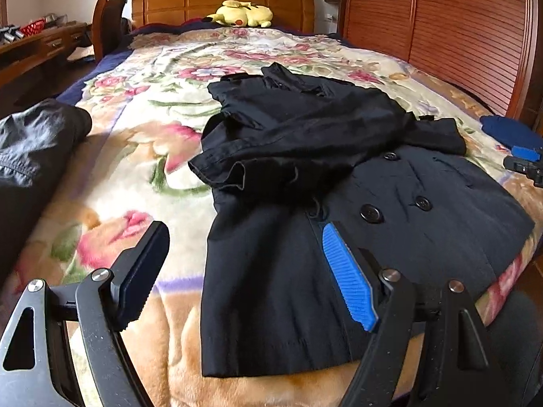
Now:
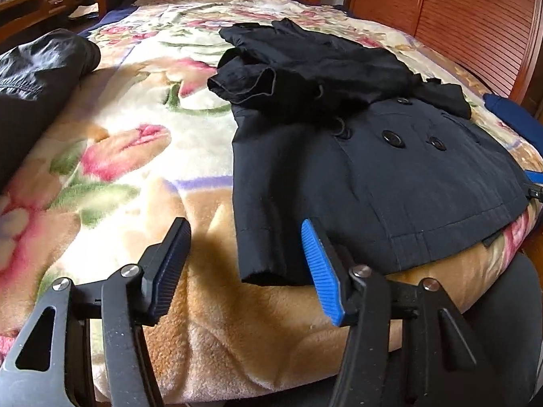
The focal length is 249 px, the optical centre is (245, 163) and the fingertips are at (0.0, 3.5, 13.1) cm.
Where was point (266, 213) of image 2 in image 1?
[225, 326]
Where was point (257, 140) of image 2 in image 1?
[230, 234]
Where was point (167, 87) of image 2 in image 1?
[154, 162]
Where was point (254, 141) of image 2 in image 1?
[227, 237]
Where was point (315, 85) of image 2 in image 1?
[290, 169]
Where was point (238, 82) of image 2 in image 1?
[216, 165]
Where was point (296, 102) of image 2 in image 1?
[272, 187]
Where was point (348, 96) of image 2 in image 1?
[329, 166]
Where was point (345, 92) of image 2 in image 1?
[326, 162]
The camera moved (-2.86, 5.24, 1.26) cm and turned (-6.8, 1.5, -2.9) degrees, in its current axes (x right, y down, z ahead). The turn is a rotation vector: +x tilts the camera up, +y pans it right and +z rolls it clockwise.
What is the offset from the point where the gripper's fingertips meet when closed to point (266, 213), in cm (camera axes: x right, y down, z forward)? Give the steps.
In image 1: (225, 326)
Lens distortion: too large to triangulate
Depth ~ 11.7 cm
Right of the camera = (x - centre x) * depth / focal length = (266 - 245) * 11.7 / 249 = 1.0 cm
Down from the camera = (y - centre y) * depth / focal length = (213 - 163) * 11.7 / 249 = 2.3 cm
Offset = (right, down, depth) - fingertips = (1.0, 2.3, 11.7) - (0.0, 3.5, 13.1) = (1.0, -1.2, -1.4) cm
Between the fingers? maybe
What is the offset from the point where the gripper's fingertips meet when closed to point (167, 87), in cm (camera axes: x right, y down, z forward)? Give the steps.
In image 1: (154, 162)
Lens distortion: too large to triangulate
Depth ~ 29.6 cm
Right of the camera ~ -9.9 cm
Down from the camera ~ -9.6 cm
Offset = (right, down, depth) - fingertips = (-9.9, -9.6, 29.6) - (0.0, 3.5, 13.1) = (-9.9, -13.1, 16.5) cm
Between the fingers? no
